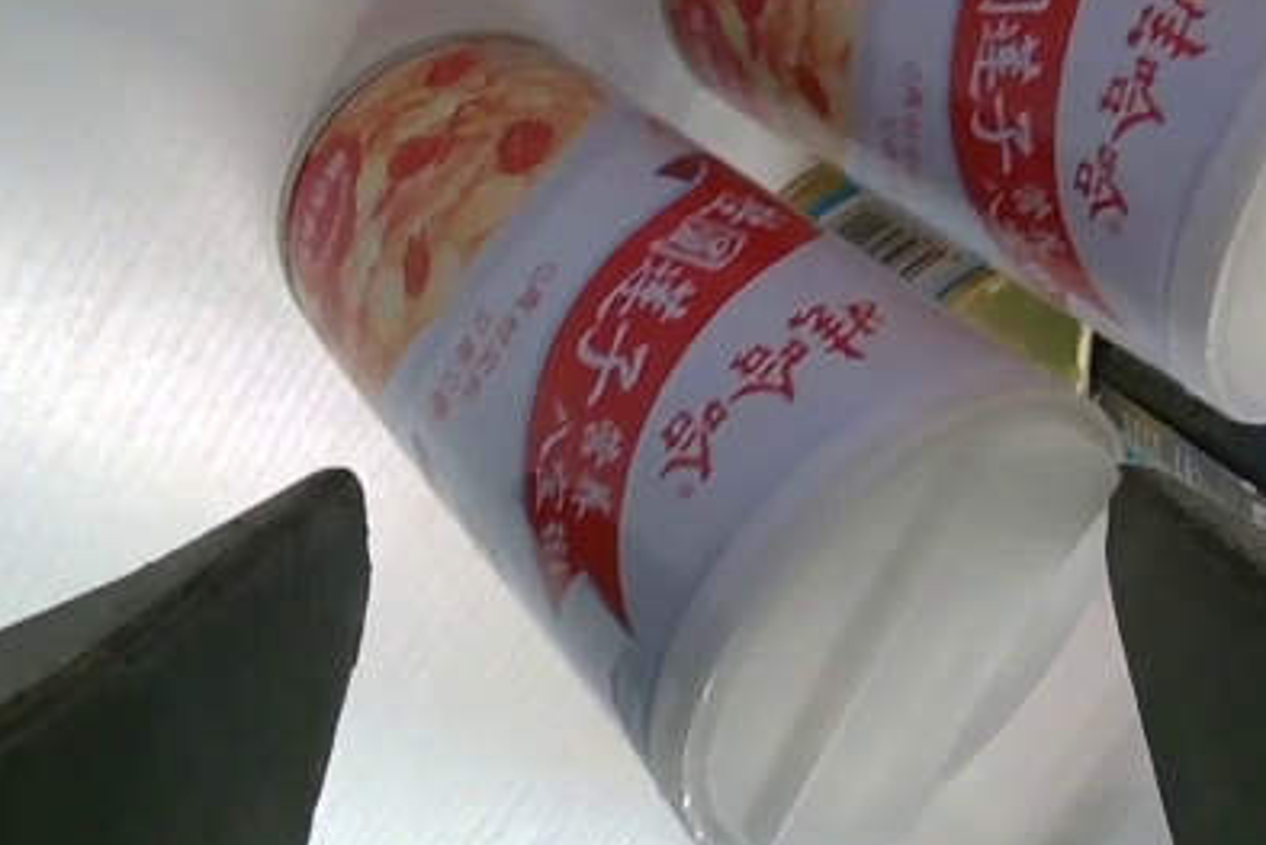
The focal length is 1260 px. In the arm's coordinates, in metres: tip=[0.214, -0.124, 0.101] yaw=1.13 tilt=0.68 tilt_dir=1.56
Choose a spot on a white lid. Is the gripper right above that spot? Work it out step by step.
White lid: pixel (882, 618)
Spot straight below the gripper: (732, 501)
Gap right in the image: about 0.000 m
Gap up in the image: about 0.003 m
Image right, in the arm's axes = (cos(yaw), sin(yaw)) = (cos(1.13), sin(1.13)) = (0.427, 0.904)
Image up, in the arm's axes = (-sin(yaw), cos(yaw)) = (-0.904, 0.427)
Move = gap right * image right + gap up * image up = 0.000 * (0.427, 0.904) + 0.003 * (-0.904, 0.427) = (-0.003, 0.001) m
Goal = tip + move = (0.214, -0.124) + (-0.003, 0.001) = (0.211, -0.123) m
Distance to move = sqrt((-0.003)^2 + 0.001^2) = 0.003 m
Lined up (within 0.02 m)? 0.003 < 0.02, so yes
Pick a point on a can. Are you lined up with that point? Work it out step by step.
Can: pixel (702, 432)
Spot straight below the gripper: (732, 501)
Gap right in the image: about -0.009 m
Gap up in the image: about 0.019 m
Image right, in the arm's axes = (cos(yaw), sin(yaw)) = (cos(1.13), sin(1.13)) = (0.427, 0.904)
Image up, in the arm's axes = (-sin(yaw), cos(yaw)) = (-0.904, 0.427)
Move = gap right * image right + gap up * image up = -0.009 * (0.427, 0.904) + 0.019 * (-0.904, 0.427) = (-0.021, 0.000) m
Goal = tip + move = (0.214, -0.124) + (-0.021, 0.000) = (0.193, -0.124) m
Distance to move = sqrt((-0.021)^2 + 0.000^2) = 0.021 m
Lined up (within 0.02 m)? 0.021 >= 0.02, so no
